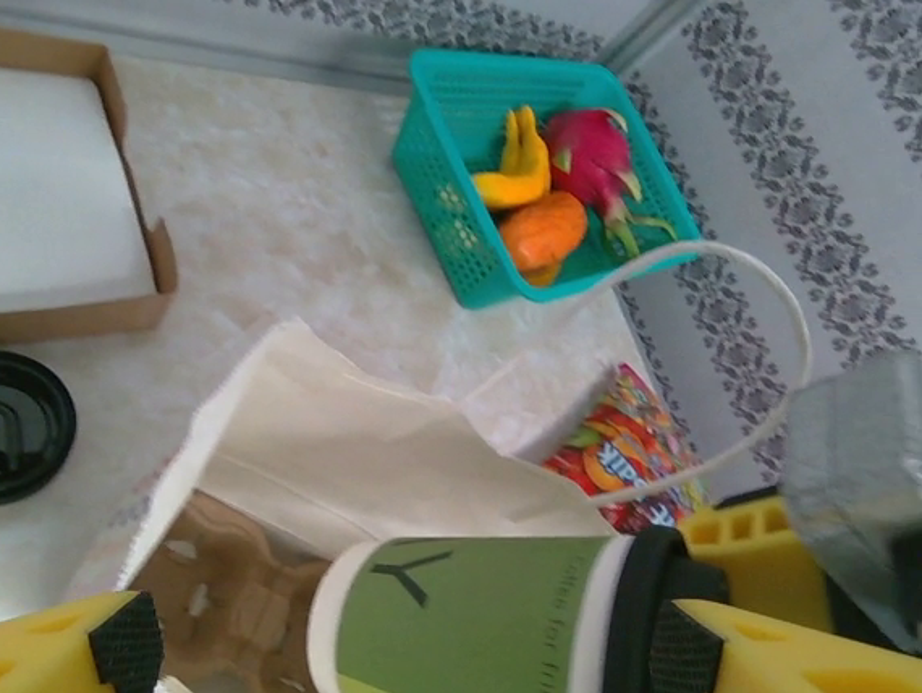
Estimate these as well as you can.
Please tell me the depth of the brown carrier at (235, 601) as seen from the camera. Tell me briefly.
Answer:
It's roughly 0.403 metres from the lens.
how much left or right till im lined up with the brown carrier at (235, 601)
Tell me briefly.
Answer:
Close to 0.108 metres to the left.
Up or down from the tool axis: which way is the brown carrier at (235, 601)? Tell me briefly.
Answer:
You'd move down.
